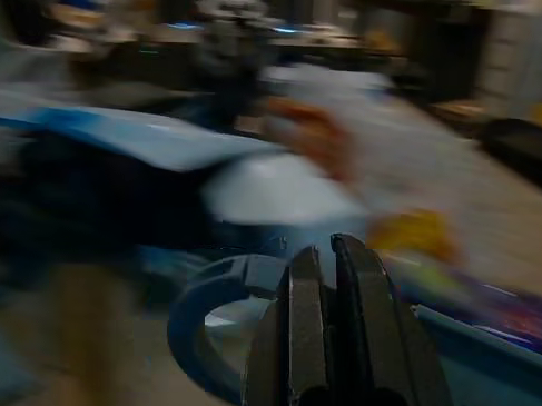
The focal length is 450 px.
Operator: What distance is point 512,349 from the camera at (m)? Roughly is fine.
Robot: 0.11
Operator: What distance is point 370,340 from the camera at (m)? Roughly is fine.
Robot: 0.07
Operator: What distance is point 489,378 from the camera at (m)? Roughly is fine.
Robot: 0.11
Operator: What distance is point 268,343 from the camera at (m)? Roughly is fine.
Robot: 0.08
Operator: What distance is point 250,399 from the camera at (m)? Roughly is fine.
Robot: 0.07
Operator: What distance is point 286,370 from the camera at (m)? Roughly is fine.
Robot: 0.07
